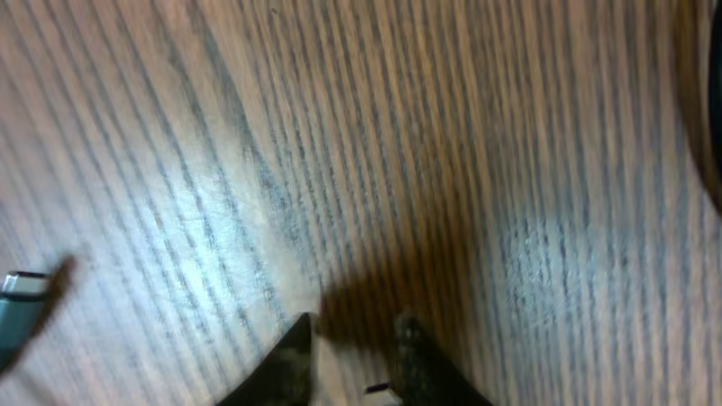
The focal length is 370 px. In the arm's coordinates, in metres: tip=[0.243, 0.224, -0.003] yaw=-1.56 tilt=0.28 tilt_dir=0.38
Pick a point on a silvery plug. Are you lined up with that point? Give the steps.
Silvery plug: at (17, 287)
Spot straight below the gripper: (360, 324)
Offset right in the picture ~ -0.099 m
Offset up in the picture ~ 0.006 m
Picture right, in the arm's axes = (cos(yaw), sin(yaw)) = (cos(-1.56), sin(-1.56)) = (0.011, -1.000)
Picture up, in the arm's axes = (-sin(yaw), cos(yaw)) = (1.000, 0.011)
Move = offset right * picture right + offset up * picture up = -0.099 * (0.011, -1.000) + 0.006 * (1.000, 0.011) = (0.005, 0.099) m
New position = tip + move = (0.243, 0.224) + (0.005, 0.099) = (0.248, 0.323) m
Distance to move = sqrt(0.005**2 + 0.099**2) = 0.099 m
Lined up (within 0.02 m)? 0.099 >= 0.02, so no
